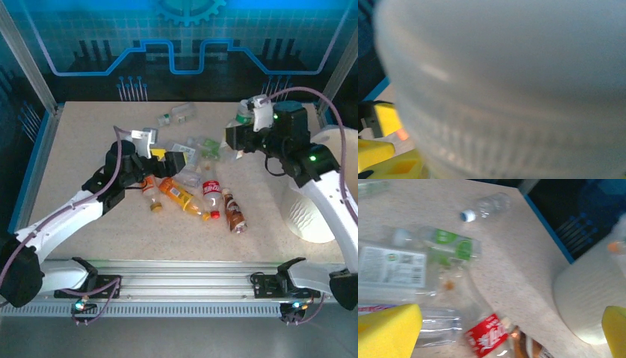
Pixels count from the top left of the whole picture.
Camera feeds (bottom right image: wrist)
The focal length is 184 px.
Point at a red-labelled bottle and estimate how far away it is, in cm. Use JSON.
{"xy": [486, 335], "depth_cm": 28.3}
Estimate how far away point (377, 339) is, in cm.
6.5
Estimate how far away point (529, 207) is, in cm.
76.7
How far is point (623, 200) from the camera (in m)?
0.606
